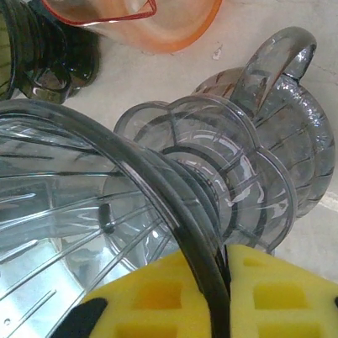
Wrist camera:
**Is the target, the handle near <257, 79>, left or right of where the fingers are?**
right

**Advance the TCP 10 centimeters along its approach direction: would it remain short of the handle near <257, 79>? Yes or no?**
no

